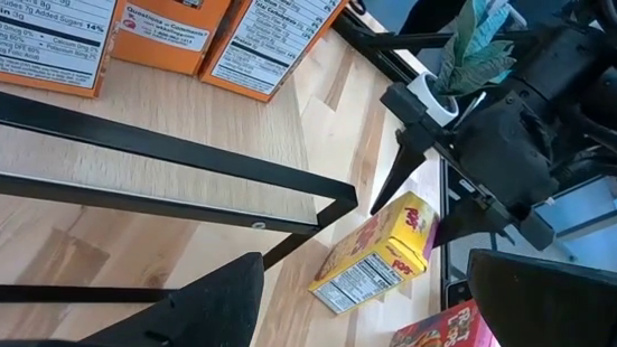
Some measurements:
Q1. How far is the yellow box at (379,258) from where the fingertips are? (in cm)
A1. 20.2 centimetres

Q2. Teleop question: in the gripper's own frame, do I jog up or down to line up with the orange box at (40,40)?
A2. up

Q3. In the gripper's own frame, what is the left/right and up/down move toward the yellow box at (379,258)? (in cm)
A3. 3.0 centimetres right; 9.2 centimetres down

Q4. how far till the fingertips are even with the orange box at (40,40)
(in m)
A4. 0.042 metres

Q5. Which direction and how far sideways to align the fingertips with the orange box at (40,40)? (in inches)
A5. 4.4 inches left

